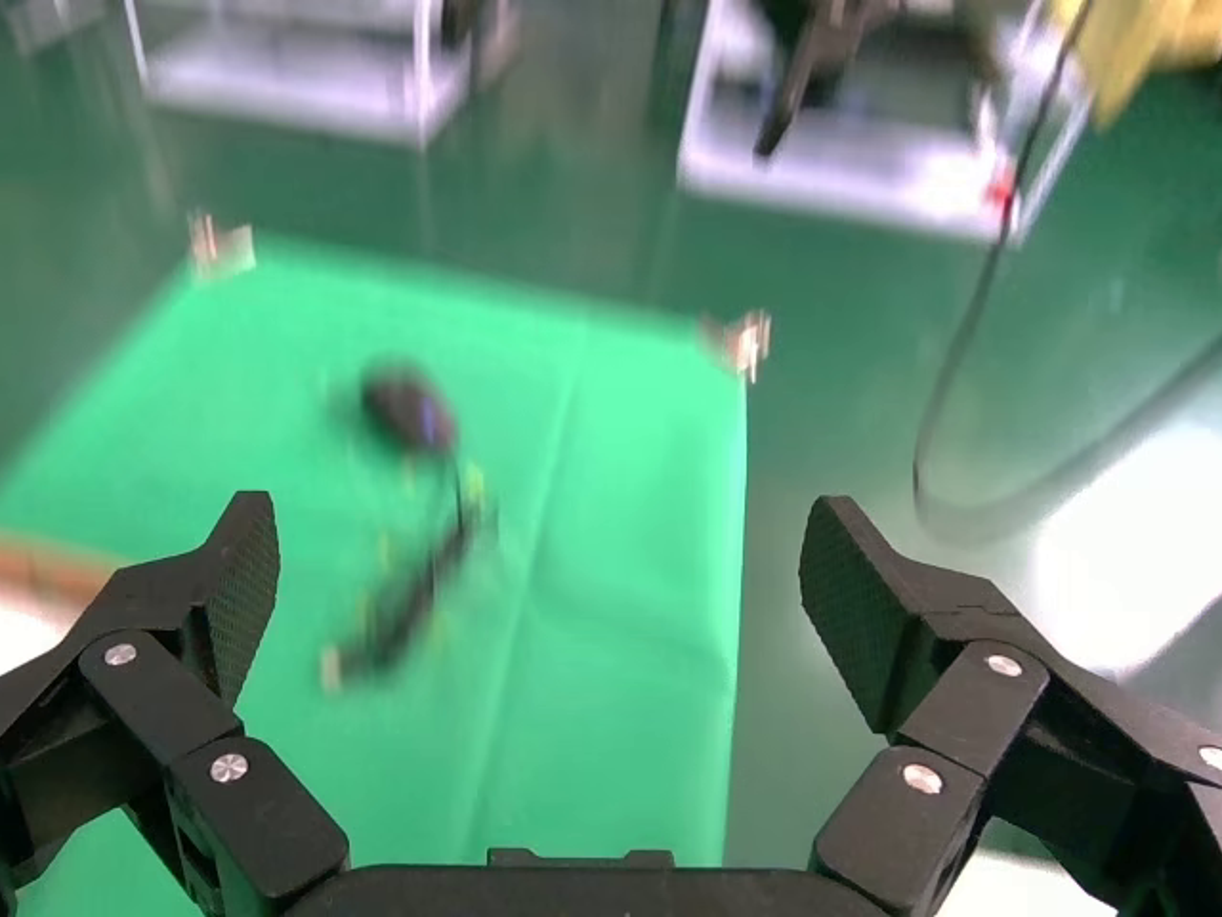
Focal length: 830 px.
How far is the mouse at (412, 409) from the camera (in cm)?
62.2
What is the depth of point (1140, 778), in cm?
9.2
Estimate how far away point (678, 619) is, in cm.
53.6
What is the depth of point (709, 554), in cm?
57.0
